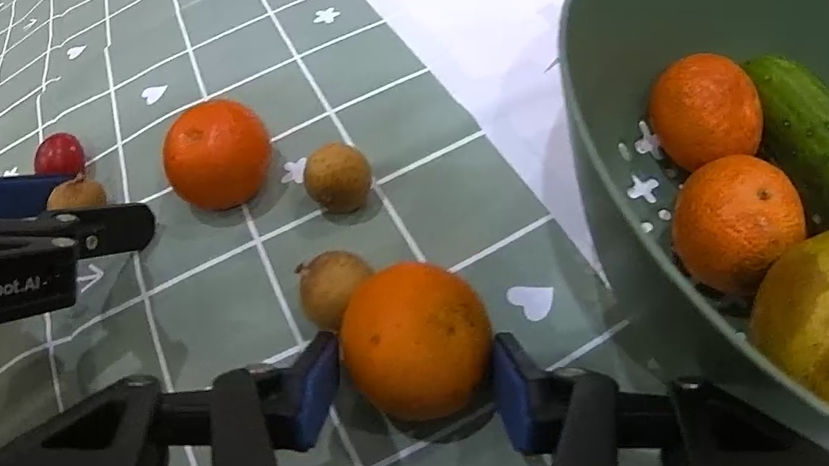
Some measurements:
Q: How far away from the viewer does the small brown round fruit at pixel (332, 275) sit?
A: Depth: 16.0 cm.
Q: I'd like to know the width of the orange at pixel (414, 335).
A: Close to 3.7 cm.
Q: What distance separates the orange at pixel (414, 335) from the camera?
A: I'd say 12.3 cm.
